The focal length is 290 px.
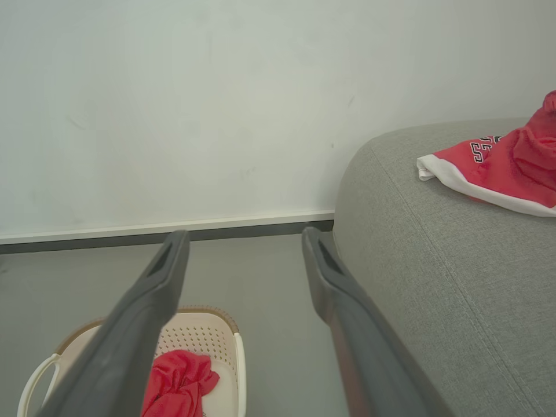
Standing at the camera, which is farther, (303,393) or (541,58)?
(541,58)

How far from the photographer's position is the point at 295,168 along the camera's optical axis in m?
0.696

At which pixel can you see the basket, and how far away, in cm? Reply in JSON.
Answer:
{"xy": [208, 341], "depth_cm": 50.7}

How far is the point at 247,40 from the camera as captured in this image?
543 mm

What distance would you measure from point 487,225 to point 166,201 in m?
0.662

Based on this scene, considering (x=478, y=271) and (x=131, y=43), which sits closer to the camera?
(x=478, y=271)

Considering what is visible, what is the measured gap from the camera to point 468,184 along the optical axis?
327 mm

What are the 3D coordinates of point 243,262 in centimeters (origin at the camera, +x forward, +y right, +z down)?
(73.9, -9.1, 14.3)

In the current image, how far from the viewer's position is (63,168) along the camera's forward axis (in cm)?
65.6

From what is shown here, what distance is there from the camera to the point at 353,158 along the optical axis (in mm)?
566

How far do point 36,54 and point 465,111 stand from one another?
881 mm

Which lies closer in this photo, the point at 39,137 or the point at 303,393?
the point at 303,393

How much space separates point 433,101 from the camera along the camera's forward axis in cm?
62.4

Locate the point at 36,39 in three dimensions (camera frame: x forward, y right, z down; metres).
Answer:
(0.508, -0.457, -0.324)

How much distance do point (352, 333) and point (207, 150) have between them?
0.635 meters

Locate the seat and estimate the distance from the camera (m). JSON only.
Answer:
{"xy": [463, 278], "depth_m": 0.280}

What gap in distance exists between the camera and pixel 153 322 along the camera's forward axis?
0.077 m

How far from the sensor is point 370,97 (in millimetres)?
613

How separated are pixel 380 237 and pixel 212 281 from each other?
1.476 feet
